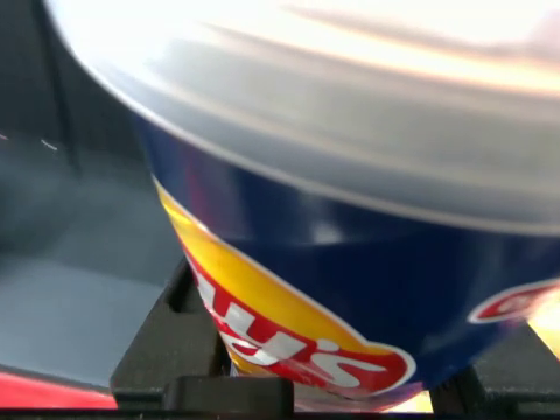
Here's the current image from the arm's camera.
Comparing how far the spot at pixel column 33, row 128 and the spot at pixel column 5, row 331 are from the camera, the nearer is the spot at pixel column 5, row 331.
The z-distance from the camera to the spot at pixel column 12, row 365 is 34.1 centimetres.
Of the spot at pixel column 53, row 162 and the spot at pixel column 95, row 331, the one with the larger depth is the spot at pixel column 53, row 162.
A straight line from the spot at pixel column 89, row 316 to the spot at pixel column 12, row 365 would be 7.1 centimetres long.
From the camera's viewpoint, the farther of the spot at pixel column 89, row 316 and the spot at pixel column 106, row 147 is the spot at pixel column 106, row 147.
